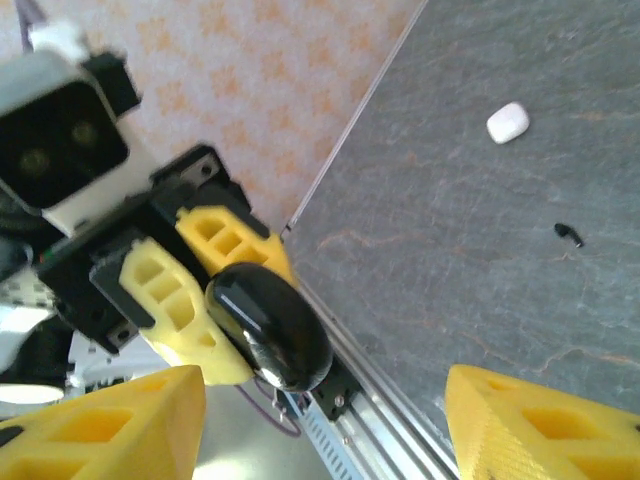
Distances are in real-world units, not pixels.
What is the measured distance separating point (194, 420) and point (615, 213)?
1.452 feet

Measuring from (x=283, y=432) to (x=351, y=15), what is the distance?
0.746 m

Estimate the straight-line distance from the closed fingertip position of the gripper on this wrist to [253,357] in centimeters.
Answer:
3.9

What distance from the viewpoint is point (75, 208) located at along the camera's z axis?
159 mm

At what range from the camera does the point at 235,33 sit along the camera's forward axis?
0.647 metres

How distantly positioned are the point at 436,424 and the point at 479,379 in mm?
422

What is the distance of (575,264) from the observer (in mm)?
397

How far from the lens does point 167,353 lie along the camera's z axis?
134mm

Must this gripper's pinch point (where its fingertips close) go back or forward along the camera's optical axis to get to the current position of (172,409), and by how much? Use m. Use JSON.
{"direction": "back", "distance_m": 0.018}

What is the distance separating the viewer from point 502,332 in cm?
42.7

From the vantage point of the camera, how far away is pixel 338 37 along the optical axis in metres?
0.739

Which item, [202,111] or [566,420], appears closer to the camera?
[566,420]

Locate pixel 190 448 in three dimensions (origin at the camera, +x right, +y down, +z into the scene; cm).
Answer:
(-2.9, 4.6, 8.5)

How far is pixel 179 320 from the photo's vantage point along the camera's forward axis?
13.7 centimetres

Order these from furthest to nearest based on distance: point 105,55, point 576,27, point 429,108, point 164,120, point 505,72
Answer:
point 164,120
point 429,108
point 505,72
point 576,27
point 105,55

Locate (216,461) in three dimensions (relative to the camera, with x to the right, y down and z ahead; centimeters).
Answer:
(-15.9, 33.2, 57.3)

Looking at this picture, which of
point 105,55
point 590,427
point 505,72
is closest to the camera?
point 590,427

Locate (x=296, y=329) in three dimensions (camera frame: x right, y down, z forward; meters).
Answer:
(-0.008, 0.028, 0.117)

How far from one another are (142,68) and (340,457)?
641mm

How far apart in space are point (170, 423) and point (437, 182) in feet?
1.733

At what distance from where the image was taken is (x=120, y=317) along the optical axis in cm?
18.1

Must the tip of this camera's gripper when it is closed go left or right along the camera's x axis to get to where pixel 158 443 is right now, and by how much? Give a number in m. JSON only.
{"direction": "left", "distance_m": 0.030}

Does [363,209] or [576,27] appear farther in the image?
[363,209]

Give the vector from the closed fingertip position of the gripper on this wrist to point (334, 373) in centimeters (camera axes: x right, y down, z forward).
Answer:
(1.5, 16.4, 47.5)

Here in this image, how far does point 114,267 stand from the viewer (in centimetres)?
14.6

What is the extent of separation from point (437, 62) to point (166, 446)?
679 millimetres
